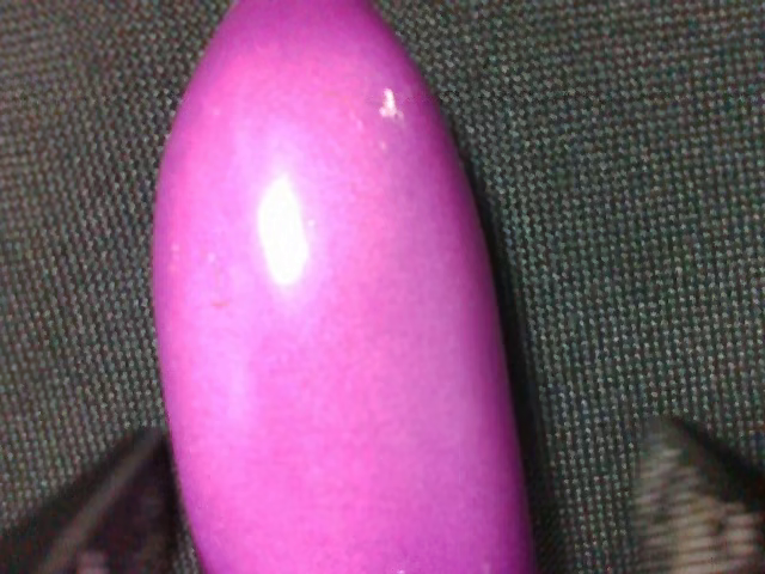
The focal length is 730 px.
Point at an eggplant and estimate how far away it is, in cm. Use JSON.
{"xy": [335, 335], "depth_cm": 8.5}
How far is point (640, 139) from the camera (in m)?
0.12
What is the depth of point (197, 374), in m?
0.09
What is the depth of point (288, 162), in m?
0.09
